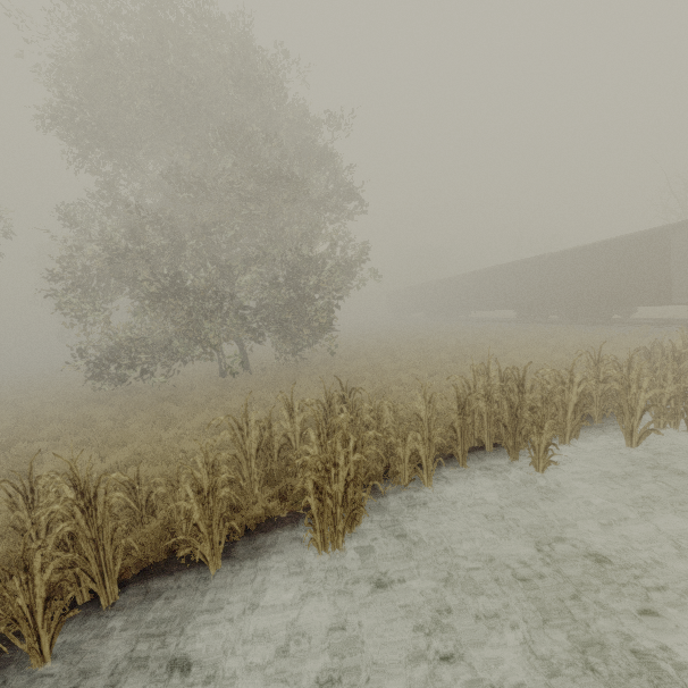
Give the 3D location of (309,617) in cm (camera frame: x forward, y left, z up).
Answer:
(444, 42, -335)

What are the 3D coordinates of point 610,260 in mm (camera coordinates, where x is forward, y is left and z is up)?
(19939, -14638, 4569)

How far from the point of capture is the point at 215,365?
26.9m

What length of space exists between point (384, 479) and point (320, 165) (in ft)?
50.9

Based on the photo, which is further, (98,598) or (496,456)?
(496,456)

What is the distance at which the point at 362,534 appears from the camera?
18.9ft

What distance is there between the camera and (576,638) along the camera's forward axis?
3.93 meters

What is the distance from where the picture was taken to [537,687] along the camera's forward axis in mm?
3484

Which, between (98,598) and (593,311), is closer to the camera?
(98,598)

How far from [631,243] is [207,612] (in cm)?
2324

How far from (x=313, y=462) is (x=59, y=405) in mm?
17250

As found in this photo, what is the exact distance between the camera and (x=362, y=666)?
12.5ft

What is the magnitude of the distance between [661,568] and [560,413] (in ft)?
11.5

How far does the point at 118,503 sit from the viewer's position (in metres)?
7.10

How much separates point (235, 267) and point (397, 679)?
51.5ft

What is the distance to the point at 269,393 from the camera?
15.4 meters

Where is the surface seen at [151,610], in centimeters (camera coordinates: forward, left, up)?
(469, 248, -344)

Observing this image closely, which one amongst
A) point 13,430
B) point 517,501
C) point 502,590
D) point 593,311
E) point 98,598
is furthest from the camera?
point 593,311

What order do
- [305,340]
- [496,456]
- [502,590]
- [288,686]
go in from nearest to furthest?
[288,686] < [502,590] < [496,456] < [305,340]

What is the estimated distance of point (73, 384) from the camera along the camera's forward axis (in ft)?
80.6

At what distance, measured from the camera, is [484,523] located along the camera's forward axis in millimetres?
5821

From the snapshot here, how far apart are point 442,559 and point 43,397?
916 inches
